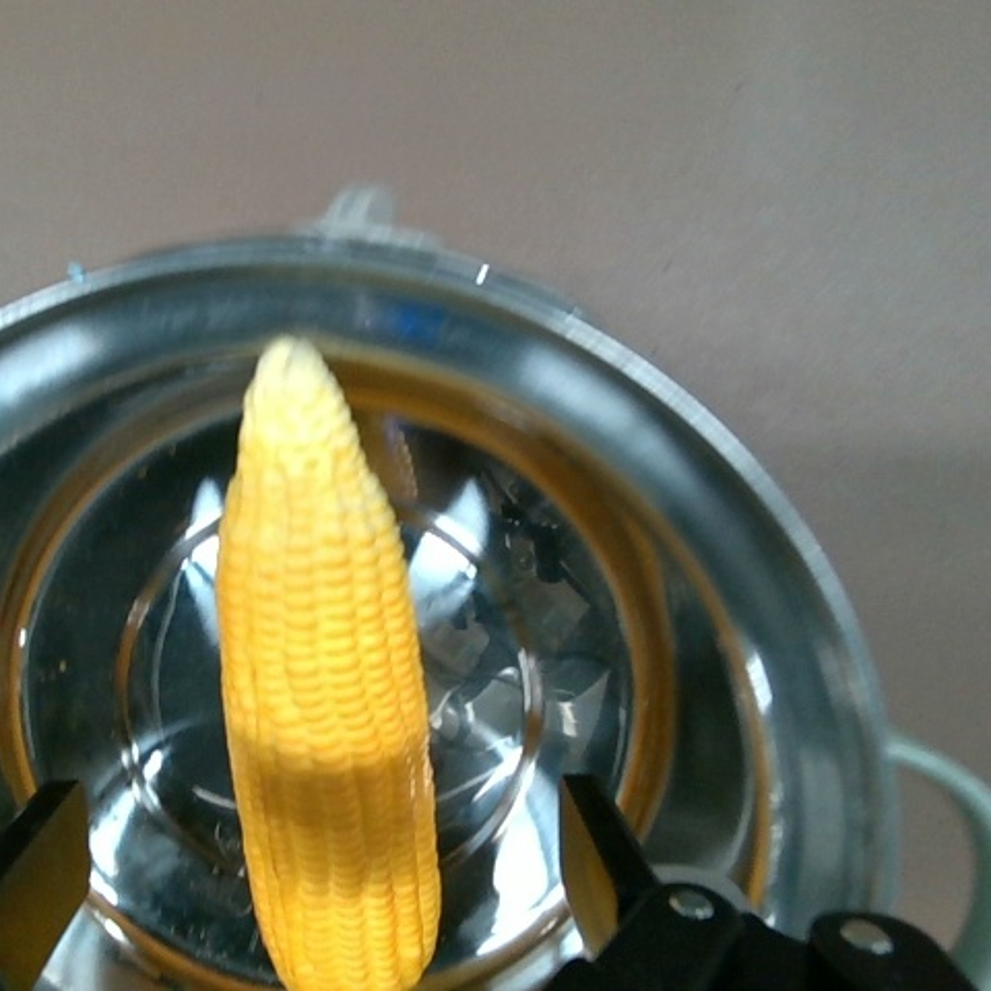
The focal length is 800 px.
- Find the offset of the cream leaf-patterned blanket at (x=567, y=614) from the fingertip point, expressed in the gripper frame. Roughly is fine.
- Not in view
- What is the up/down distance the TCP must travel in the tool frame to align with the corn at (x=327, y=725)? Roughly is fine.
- Up 0.01 m
